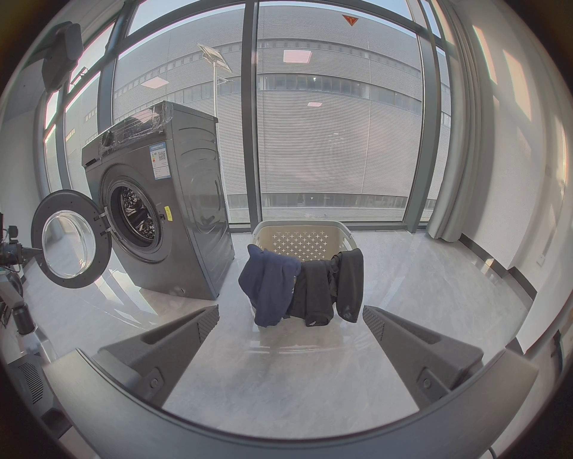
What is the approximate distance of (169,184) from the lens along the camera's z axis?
0.407m

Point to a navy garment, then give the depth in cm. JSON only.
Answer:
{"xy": [268, 284], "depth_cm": 47.3}

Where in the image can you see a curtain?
[459,150]

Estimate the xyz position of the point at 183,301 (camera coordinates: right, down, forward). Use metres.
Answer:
(-0.543, 0.380, 0.671)

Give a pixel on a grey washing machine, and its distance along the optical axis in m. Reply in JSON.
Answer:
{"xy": [172, 197], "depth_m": 0.429}

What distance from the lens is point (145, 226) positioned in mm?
605

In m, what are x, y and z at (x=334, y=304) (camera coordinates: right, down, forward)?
(0.193, 0.305, 0.567)

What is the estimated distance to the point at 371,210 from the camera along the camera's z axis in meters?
1.354

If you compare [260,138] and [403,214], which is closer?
[260,138]

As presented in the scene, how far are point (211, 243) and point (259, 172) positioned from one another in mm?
718

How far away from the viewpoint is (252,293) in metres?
0.495

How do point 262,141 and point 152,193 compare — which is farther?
point 262,141

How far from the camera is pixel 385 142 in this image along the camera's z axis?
104.6 cm

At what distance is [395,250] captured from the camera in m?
1.058

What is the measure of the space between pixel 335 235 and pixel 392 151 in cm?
104.7

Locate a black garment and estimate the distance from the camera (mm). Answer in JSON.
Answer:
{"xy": [329, 284], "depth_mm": 482}

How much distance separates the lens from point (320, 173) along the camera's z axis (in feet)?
3.875

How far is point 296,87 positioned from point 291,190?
795 mm

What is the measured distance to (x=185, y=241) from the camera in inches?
20.00

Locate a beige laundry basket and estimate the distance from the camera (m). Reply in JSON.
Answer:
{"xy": [304, 240], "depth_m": 0.730}

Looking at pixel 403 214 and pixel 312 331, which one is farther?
pixel 403 214

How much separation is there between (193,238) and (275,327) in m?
0.493
